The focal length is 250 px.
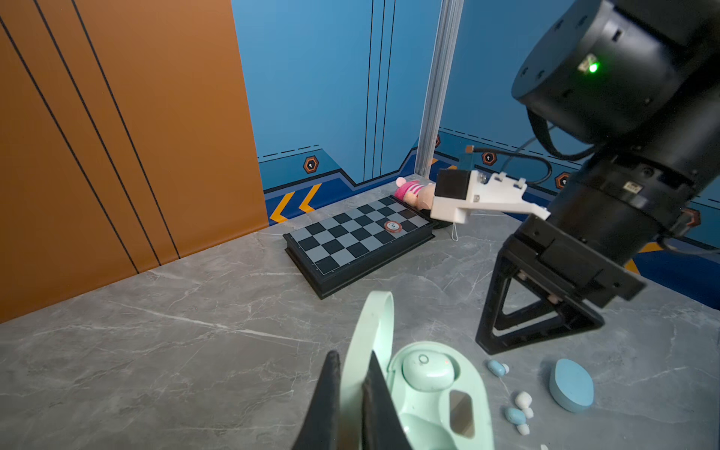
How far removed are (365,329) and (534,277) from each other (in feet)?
0.460

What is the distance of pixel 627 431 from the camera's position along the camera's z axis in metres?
0.303

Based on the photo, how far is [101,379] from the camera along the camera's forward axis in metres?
0.332

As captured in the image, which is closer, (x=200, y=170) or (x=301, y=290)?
(x=301, y=290)

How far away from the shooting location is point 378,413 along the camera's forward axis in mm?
65

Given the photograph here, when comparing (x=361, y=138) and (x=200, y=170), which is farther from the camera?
(x=361, y=138)

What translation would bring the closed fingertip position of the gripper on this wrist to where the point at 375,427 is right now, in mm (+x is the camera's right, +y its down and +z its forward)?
(7, -4, -33)

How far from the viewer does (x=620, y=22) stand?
0.417 feet

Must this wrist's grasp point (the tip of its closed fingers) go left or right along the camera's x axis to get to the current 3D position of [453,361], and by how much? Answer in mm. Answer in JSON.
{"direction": "right", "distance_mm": 48}

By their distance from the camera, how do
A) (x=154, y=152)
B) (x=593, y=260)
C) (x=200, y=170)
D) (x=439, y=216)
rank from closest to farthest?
(x=593, y=260) < (x=439, y=216) < (x=154, y=152) < (x=200, y=170)

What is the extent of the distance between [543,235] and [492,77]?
0.702m

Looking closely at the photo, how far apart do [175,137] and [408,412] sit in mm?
537

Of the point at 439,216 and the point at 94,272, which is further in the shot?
the point at 94,272

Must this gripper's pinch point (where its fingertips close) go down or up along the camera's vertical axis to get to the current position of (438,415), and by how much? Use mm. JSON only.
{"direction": "down", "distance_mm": 19}

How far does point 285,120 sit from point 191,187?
0.236 m

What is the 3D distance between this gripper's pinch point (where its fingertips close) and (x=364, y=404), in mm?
22

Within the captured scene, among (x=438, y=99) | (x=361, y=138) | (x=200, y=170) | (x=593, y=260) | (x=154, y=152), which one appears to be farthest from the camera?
(x=438, y=99)

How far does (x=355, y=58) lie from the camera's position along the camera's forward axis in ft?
2.021

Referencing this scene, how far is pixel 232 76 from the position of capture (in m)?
0.472

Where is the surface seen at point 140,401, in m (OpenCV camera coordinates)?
(-0.262, 0.211, 0.313)

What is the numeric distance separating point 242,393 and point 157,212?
36.1cm

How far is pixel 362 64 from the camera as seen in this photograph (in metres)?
0.634

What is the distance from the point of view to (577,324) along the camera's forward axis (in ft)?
0.521

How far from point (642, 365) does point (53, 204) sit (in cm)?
91.8

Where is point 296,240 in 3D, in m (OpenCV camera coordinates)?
(-0.111, 0.039, 0.519)

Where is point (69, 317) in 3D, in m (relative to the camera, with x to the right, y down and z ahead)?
(-0.451, 0.147, 0.403)

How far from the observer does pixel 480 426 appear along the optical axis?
3.65 inches
